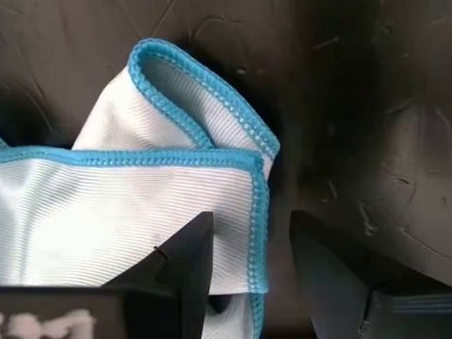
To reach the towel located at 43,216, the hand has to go left.
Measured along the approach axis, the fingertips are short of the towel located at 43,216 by 26 mm.
